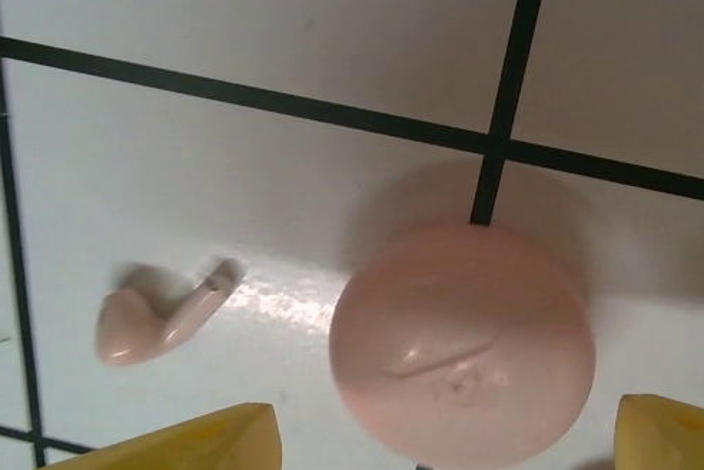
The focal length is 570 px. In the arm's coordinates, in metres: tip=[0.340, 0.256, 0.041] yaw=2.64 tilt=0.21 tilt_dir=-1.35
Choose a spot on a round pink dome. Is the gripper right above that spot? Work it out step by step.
Round pink dome: pixel (461, 344)
Where the gripper would land: (450, 398)
Gap right in the picture ~ 0.002 m
Gap up in the picture ~ 0.011 m
Picture right, in the arm's axes = (cos(yaw), sin(yaw)) = (cos(2.64), sin(2.64)) = (-0.877, 0.481)
Picture up, in the arm's axes = (-sin(yaw), cos(yaw)) = (-0.481, -0.877)
Move = gap right * picture right + gap up * picture up = 0.002 * (-0.877, 0.481) + 0.011 * (-0.481, -0.877) = (-0.007, -0.009) m
Target = tip + move = (0.340, 0.256) + (-0.007, -0.009) = (0.333, 0.247) m
Distance to move = sqrt((-0.007)**2 + (-0.009)**2) = 0.011 m
Lined up (within 0.02 m)? 0.011 < 0.02, so yes
